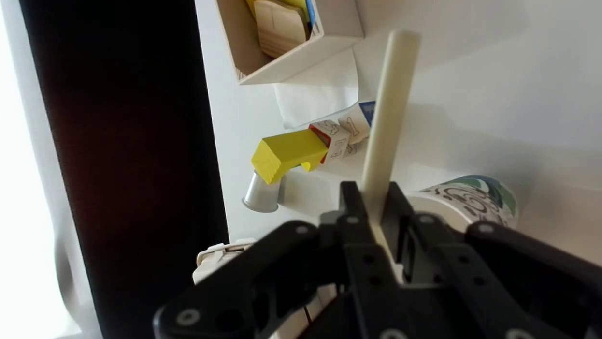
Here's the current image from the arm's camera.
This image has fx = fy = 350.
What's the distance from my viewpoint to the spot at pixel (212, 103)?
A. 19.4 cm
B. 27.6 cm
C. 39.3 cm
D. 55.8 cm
D

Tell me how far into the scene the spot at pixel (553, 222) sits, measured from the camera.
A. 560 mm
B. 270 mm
B

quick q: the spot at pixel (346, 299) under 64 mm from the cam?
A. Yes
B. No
B

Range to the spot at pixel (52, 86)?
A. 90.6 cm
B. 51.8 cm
A

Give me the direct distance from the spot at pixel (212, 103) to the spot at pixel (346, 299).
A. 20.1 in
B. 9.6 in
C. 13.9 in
A

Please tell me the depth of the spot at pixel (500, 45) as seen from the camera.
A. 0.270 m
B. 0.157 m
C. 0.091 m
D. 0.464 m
A

